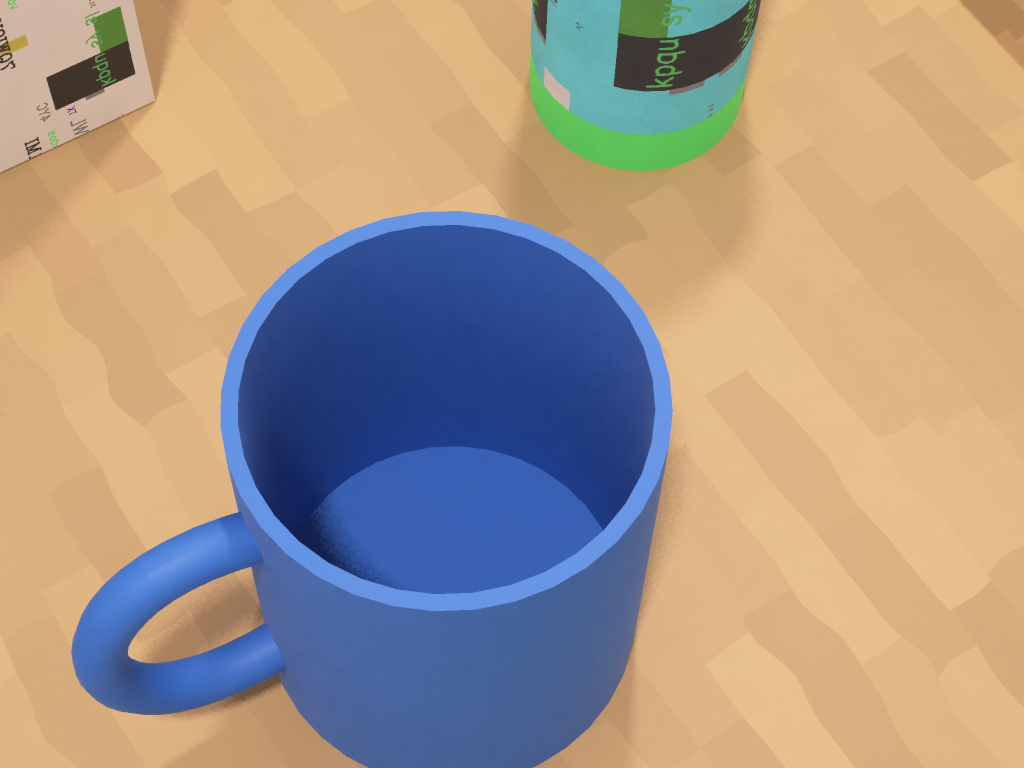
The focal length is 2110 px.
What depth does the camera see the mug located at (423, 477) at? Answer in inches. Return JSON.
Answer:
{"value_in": 17.9}
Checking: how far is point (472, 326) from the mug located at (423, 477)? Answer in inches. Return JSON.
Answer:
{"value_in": 2.1}
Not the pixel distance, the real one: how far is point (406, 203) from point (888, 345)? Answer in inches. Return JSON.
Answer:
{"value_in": 4.6}
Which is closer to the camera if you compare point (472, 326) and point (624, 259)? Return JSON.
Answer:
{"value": "point (472, 326)"}
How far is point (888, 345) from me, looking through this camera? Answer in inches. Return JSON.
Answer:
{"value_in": 18.7}
